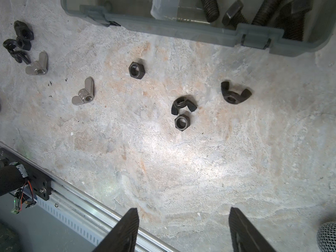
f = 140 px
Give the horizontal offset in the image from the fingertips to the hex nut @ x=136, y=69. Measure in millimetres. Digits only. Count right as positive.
-71

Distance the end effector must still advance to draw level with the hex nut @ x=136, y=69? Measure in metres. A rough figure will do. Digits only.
0.18

